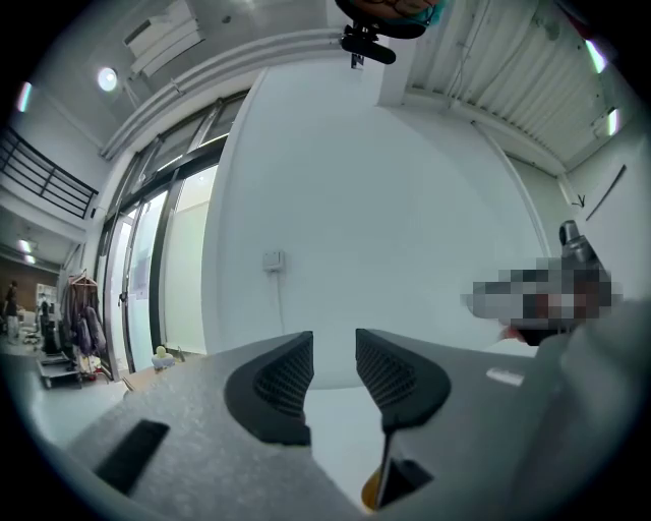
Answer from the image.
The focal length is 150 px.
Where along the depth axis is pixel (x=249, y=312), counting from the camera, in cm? 56.9 centimeters
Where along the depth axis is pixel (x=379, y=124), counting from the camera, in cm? 80.9 centimeters
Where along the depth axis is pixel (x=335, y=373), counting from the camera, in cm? 49.9 centimeters
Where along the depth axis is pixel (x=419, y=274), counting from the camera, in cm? 58.7 centimeters
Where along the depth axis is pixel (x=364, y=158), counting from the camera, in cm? 73.4 centimeters
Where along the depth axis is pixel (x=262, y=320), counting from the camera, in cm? 56.2 centimeters
